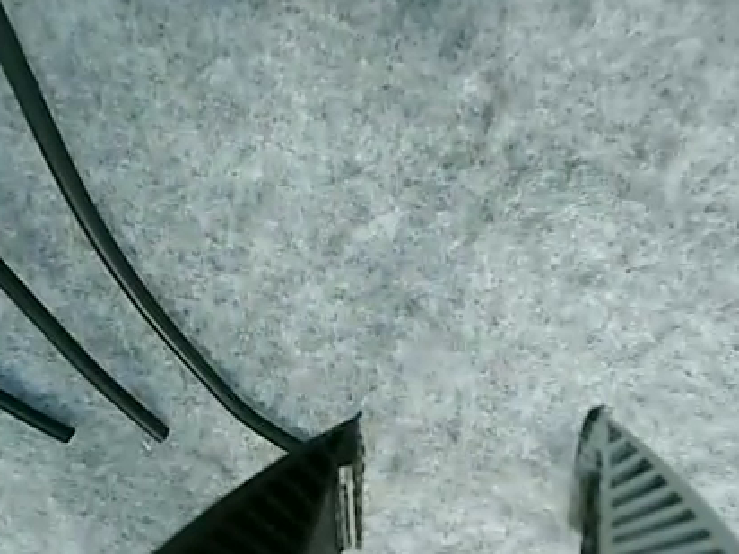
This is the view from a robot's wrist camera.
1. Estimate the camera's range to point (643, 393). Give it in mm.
198
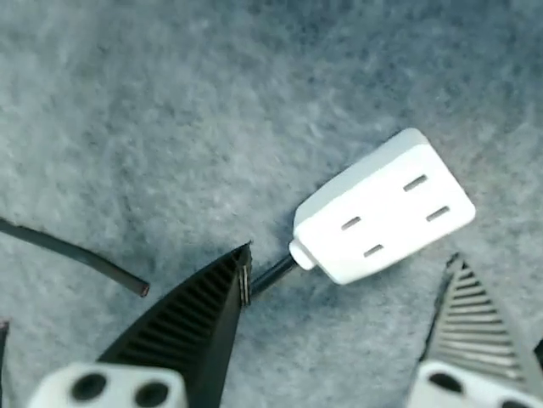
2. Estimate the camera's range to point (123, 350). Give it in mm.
84
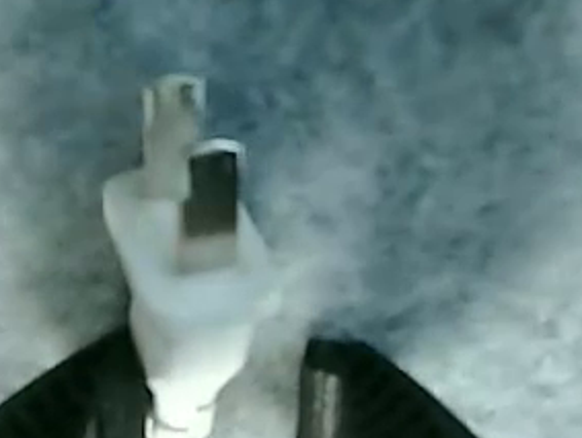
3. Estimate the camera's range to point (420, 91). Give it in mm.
103
